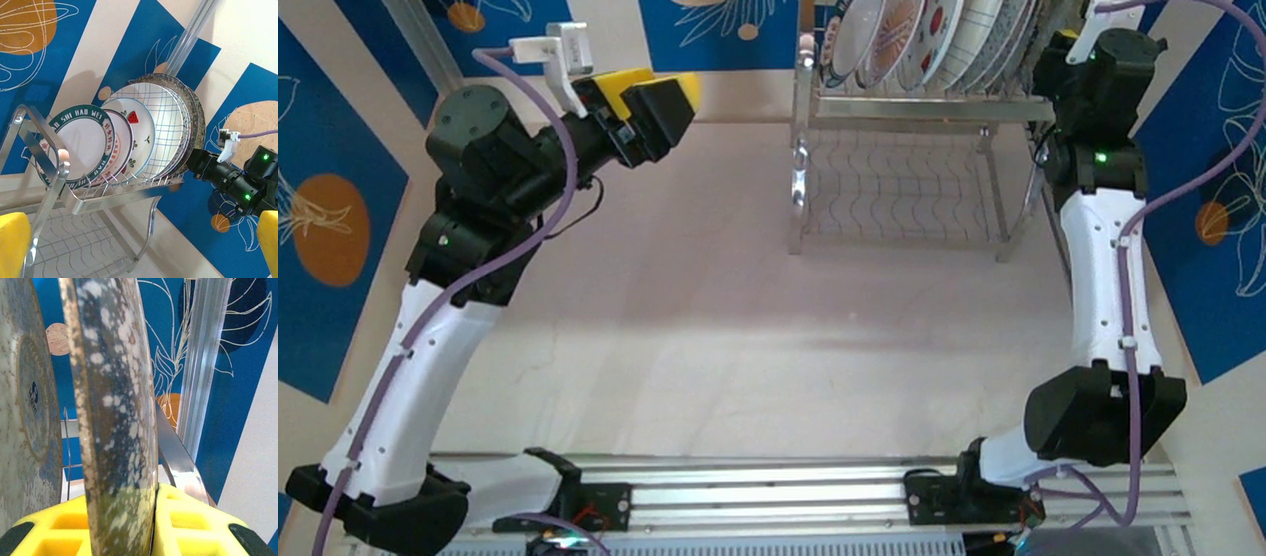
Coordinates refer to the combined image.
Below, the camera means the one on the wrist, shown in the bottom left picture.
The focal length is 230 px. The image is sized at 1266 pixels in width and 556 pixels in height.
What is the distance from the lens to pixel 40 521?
2.48 inches

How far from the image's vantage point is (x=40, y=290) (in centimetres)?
30.4

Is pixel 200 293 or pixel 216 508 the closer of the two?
pixel 200 293

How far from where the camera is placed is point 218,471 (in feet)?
1.452

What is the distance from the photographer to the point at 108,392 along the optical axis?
1.82 inches

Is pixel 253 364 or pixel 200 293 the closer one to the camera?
pixel 253 364

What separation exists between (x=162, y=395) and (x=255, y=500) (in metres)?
0.236

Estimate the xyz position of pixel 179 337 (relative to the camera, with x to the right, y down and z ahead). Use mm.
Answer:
(71, -138, 400)

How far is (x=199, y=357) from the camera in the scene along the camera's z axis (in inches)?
15.88

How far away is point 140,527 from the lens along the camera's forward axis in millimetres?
61

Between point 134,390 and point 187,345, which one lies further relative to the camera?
point 187,345

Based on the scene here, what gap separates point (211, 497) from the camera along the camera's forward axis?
48.1 centimetres

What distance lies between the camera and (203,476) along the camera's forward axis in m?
0.499

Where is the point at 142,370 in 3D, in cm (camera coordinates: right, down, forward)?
(0.1, -1.3, 6.6)

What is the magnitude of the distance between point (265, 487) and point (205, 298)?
0.296 m

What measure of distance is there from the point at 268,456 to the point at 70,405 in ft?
1.056

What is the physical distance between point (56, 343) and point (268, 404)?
1.039 feet
